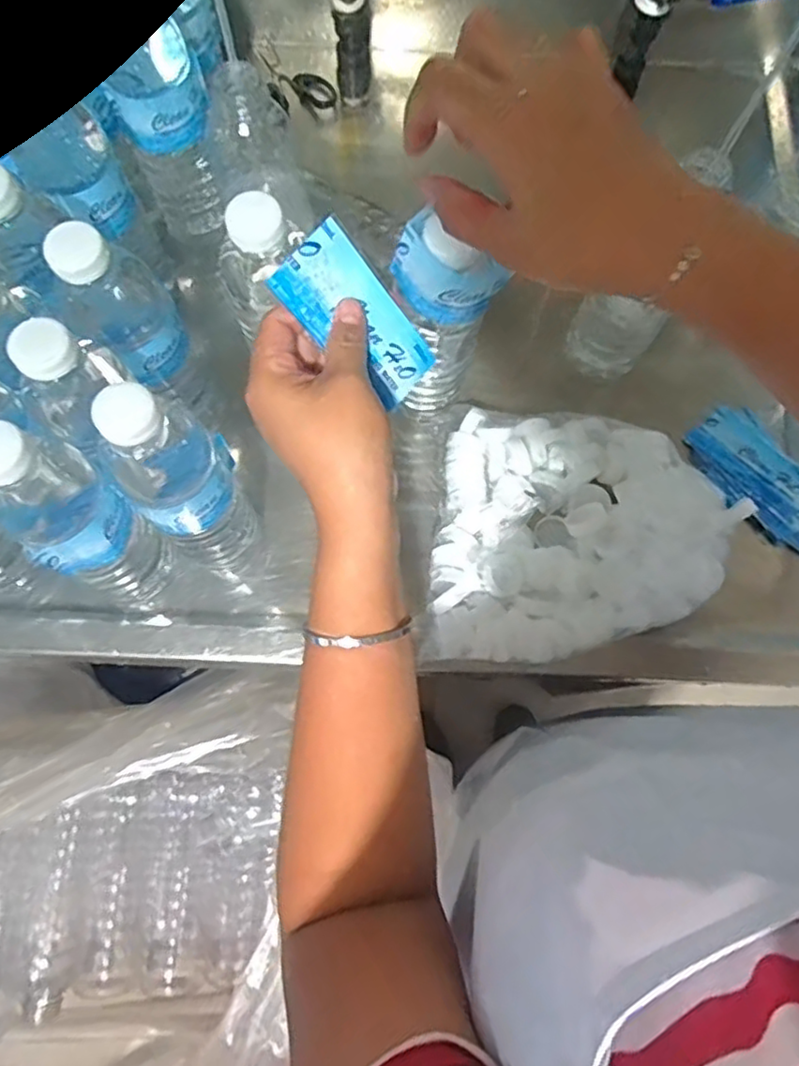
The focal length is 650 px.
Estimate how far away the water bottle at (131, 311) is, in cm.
43.2
